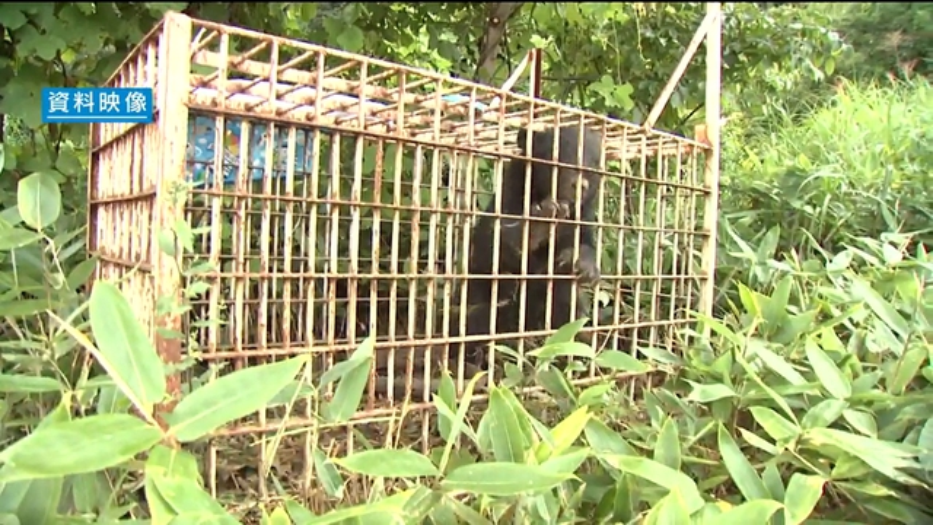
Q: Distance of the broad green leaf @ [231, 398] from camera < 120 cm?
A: No.
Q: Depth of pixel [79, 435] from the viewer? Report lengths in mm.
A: 1491 mm.
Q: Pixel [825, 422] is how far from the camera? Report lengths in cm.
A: 202.7 cm.
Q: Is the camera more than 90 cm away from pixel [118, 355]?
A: Yes.
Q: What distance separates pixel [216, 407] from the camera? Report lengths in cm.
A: 155.4 cm.
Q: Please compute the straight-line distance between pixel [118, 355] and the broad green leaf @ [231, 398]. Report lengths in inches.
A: 6.1 in.
